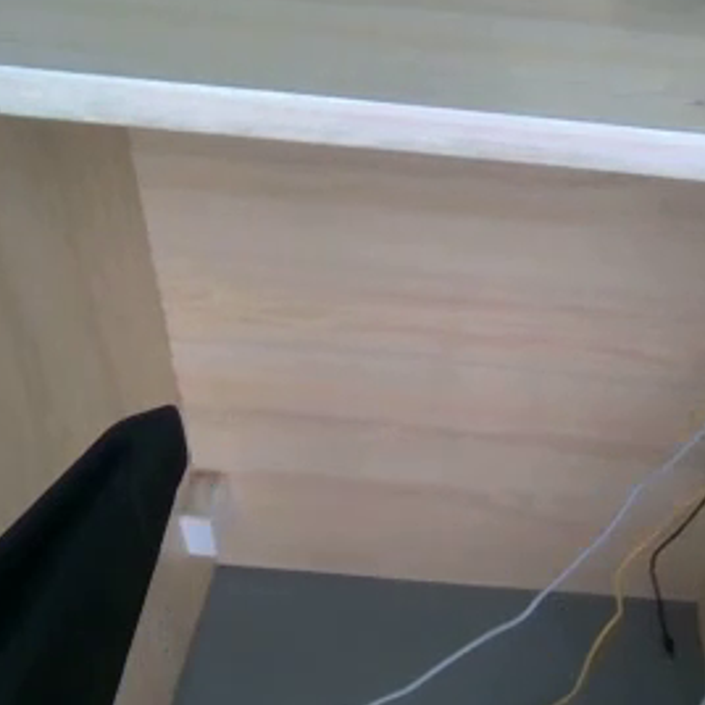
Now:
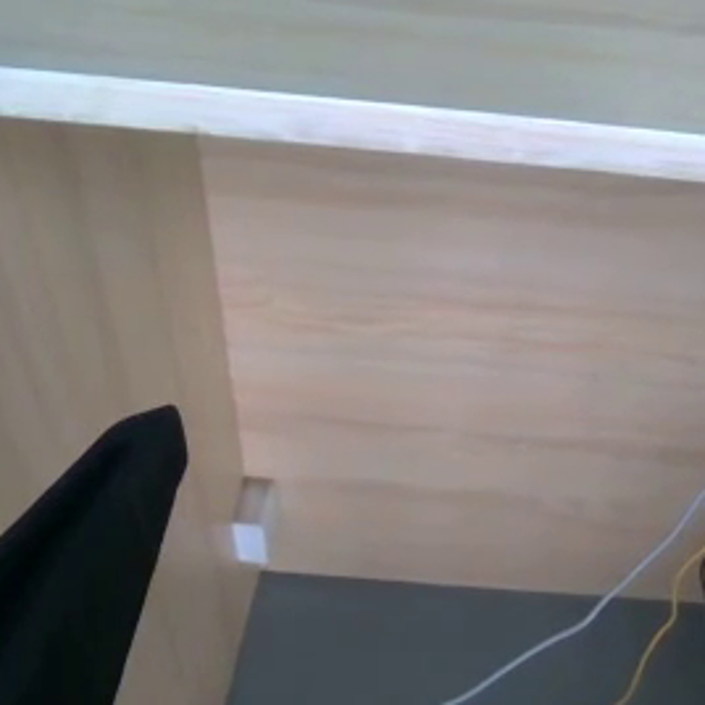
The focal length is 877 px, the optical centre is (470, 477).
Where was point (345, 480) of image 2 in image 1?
[292, 473]
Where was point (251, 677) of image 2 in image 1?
[199, 670]
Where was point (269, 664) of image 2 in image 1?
[218, 657]
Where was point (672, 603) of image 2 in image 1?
[616, 598]
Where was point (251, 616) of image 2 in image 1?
[204, 610]
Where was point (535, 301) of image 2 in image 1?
[470, 294]
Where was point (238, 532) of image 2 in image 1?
[186, 526]
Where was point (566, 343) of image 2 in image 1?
[504, 336]
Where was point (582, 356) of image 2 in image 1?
[520, 350]
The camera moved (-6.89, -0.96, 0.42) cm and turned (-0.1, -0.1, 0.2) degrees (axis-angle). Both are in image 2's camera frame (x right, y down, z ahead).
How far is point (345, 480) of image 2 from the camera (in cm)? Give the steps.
In image 1: (292, 473)
Lens distortion: small
Corrected for the turn = (292, 473) rotated by (0.1, 0.1, -0.2) degrees = (294, 472)
Shift in x = 294 − 345 = -51 px
Pixels from centre = 294 − 470 = -176 px
Depth = (focal length × move right − pixels from centre × move ahead) ÷ shift = (877 × (-6.89) − (-176) × 0.42) ÷ (-51) = (-6042.53 − (-73.92)) ÷ (-51) = -5968.61 ÷ (-51) = 117.0 cm
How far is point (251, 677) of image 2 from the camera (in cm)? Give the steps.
In image 1: (199, 670)
Lens distortion: small
Corrected for the turn = (199, 670) rotated by (0.1, 0.1, -0.2) degrees = (201, 669)
Shift in x = 201 − 251 = -50 px
Pixels from centre = 201 − 470 = -269 px
Depth = (focal length × move right − pixels from centre × move ahead) ÷ shift = (877 × (-6.89) − (-269) × 0.42) ÷ (-50) = (-6042.53 − (-112.98)) ÷ (-50) = -5929.55 ÷ (-50) = 118.6 cm
